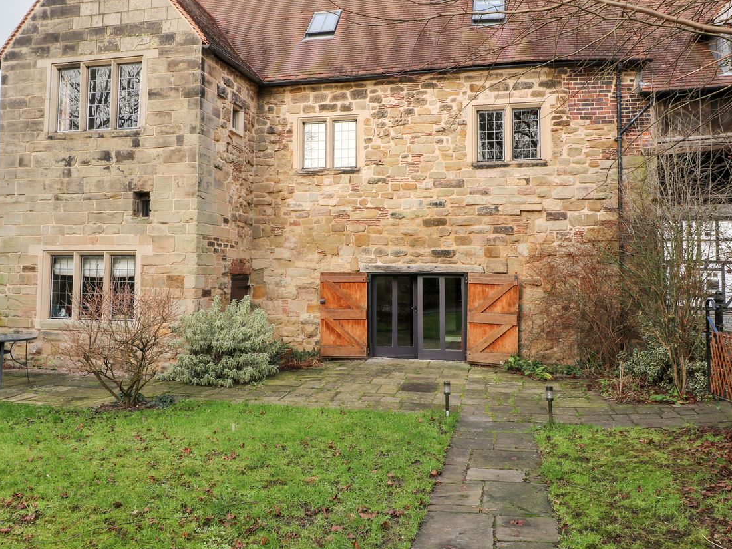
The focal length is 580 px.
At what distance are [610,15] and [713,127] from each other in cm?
918

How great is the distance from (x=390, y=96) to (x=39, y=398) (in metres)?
8.26

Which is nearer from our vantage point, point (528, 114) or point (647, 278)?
point (647, 278)

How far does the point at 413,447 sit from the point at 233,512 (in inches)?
89.6

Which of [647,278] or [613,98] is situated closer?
[647,278]

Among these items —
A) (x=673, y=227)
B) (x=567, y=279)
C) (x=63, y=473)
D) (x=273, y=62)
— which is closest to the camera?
(x=63, y=473)

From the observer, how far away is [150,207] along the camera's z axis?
10.3 meters

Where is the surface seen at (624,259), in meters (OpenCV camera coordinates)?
(4.39, -0.26, 10.02)

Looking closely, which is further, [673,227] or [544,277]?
[544,277]

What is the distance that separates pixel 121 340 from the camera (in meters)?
7.84

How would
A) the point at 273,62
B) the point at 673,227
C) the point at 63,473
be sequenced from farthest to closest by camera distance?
the point at 273,62
the point at 673,227
the point at 63,473

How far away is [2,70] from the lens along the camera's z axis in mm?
10903

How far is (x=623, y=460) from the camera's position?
19.1 ft

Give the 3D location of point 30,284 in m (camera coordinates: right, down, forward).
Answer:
(-6.34, 0.18, 10.72)

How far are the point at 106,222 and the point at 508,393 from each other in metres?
7.63

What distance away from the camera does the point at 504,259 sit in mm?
11342

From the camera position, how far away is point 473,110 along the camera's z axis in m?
11.4

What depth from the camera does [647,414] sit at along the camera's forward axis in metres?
7.61

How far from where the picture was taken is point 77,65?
35.3ft

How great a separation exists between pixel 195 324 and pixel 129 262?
206 centimetres

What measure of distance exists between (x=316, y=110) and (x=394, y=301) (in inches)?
169

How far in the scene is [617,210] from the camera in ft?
35.5

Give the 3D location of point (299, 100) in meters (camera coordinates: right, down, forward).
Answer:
(-1.41, -3.69, 12.03)
